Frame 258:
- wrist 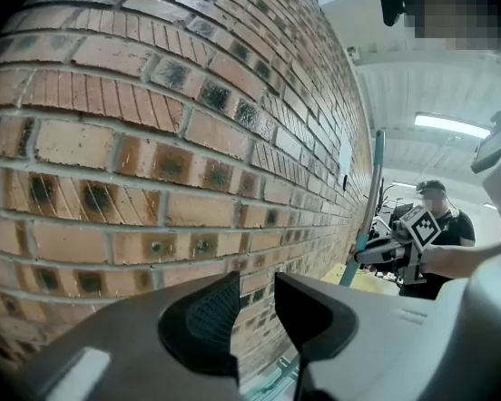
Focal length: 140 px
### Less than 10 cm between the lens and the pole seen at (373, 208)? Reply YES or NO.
NO.

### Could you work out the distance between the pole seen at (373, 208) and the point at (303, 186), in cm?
That's roughly 20.5 cm.

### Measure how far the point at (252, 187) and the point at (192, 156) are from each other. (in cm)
Estimated: 12.6 cm.

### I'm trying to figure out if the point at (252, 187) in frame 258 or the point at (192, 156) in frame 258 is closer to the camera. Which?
The point at (192, 156) in frame 258 is the nearer one.

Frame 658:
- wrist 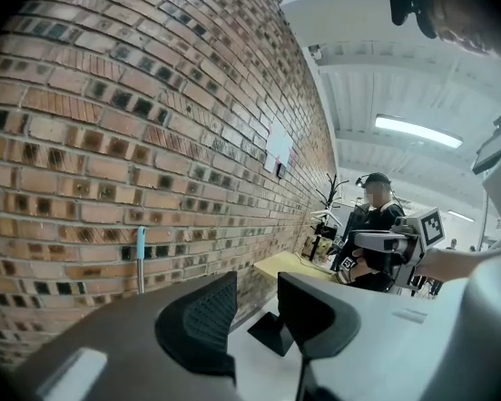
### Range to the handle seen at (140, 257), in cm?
That's 33.8 cm.

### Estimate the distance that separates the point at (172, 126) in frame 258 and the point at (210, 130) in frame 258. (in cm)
It's about 5.5 cm.

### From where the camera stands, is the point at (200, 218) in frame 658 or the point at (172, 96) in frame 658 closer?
It looks like the point at (172, 96) in frame 658 is nearer.

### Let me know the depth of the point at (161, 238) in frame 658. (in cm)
Roughly 41.1 cm.

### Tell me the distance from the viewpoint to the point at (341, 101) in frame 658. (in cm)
Close to 160.0 cm.

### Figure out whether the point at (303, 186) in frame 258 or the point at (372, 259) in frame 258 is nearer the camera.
Going with the point at (372, 259) in frame 258.

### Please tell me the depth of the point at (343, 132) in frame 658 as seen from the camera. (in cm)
It's 226.9 cm away.

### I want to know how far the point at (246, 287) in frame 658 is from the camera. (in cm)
That's 94.2 cm.

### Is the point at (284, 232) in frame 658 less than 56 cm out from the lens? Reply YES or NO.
NO.

